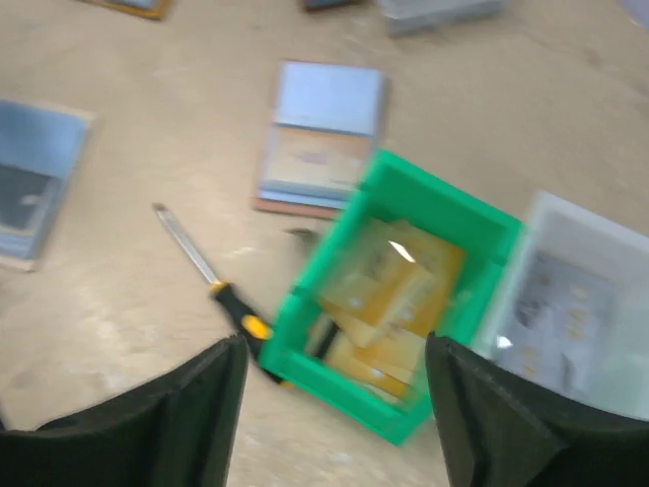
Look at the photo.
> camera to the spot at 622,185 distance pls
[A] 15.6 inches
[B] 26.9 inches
A
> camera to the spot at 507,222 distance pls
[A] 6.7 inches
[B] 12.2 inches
B
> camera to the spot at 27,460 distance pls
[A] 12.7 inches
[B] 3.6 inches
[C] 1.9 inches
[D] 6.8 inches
C
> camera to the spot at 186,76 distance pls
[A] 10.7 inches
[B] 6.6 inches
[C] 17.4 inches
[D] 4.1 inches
C
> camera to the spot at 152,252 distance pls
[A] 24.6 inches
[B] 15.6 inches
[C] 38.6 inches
B
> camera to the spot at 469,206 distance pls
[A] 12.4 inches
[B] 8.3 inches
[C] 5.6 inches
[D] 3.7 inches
A
